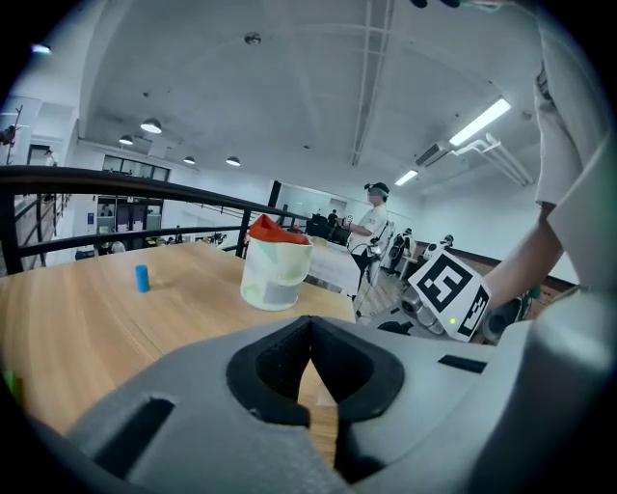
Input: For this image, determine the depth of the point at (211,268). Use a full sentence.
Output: The point at (211,268) is at a depth of 0.47 m.
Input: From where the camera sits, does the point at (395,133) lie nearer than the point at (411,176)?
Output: yes
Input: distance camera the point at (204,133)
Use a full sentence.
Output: The depth of the point at (204,133) is 3.94 m.
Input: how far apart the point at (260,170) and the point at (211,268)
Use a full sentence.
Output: A straight line from the point at (260,170) to the point at (211,268) would be 5.89 m long.
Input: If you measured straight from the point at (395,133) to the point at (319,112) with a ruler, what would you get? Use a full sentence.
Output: The actual distance between the point at (395,133) and the point at (319,112) is close to 1.87 m.
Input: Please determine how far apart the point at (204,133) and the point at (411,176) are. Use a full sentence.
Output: The point at (204,133) and the point at (411,176) sit about 7.03 m from each other.
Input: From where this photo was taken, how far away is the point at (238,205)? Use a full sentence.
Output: The picture puts the point at (238,205) at a depth of 1.04 m.
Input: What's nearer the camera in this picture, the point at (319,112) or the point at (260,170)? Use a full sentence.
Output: Weighing the point at (319,112) against the point at (260,170) for camera distance, the nearer is the point at (319,112).
